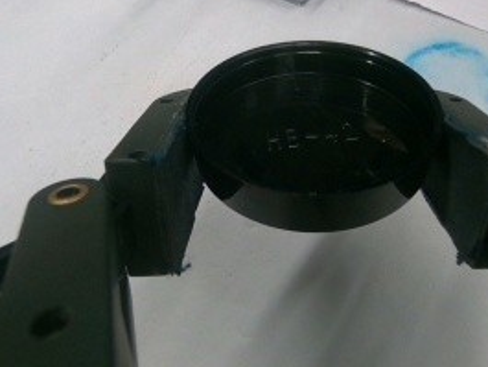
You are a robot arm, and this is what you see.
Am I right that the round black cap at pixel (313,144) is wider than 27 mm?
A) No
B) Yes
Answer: B) Yes
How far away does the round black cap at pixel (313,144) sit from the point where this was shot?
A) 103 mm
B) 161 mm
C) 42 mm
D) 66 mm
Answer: A) 103 mm
